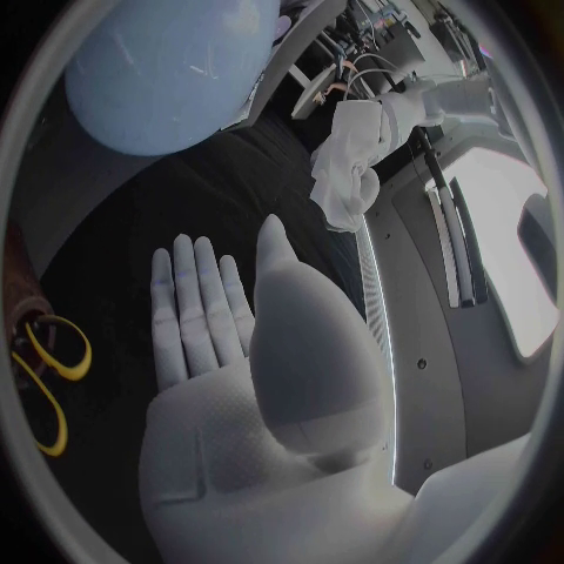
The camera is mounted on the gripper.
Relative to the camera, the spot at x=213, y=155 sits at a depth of 77.1 centimetres.
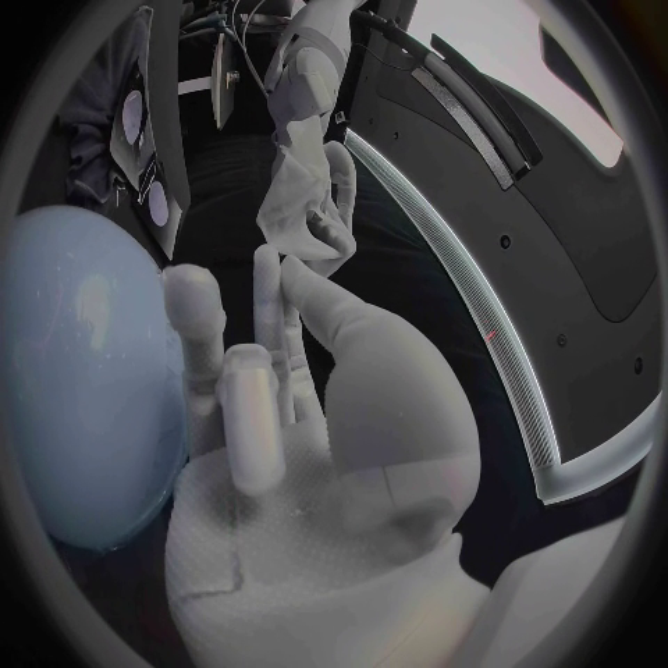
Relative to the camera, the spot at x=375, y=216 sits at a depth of 133.6 centimetres.
